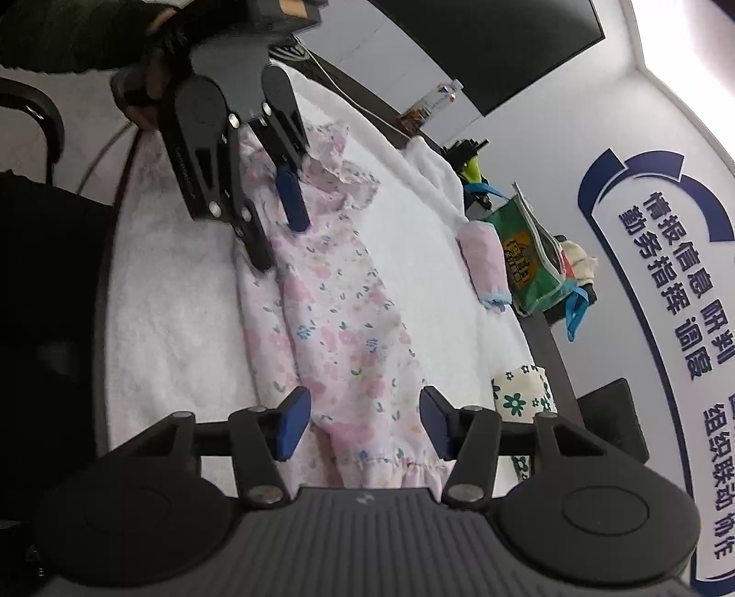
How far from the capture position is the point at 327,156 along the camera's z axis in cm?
35.0

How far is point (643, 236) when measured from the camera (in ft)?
6.312

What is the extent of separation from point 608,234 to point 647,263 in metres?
0.386

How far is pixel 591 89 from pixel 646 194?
110.9 cm

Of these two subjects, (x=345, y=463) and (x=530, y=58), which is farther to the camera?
(x=530, y=58)

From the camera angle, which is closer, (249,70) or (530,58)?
(249,70)

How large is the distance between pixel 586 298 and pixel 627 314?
185.7 cm

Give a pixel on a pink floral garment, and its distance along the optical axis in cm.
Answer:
(340, 322), 26.6 cm

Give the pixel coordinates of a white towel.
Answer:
(170,294)

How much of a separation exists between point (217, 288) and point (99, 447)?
0.128 m

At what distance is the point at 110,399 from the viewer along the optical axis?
0.134 metres

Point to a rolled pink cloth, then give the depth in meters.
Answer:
(487, 262), 0.583 meters

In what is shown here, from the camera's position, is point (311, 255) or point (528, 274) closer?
point (311, 255)

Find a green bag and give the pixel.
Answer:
[528, 257]

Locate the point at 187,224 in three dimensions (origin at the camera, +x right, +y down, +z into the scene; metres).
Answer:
(-0.127, -0.063, 0.215)

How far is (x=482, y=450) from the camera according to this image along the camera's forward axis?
0.072 m

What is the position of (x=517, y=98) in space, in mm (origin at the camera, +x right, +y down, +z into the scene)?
(1221, -1736, 2195)

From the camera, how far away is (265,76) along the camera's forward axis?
0.668ft

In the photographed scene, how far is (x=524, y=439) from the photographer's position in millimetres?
83

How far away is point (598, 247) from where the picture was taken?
85.62 inches

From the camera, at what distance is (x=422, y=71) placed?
1857 mm
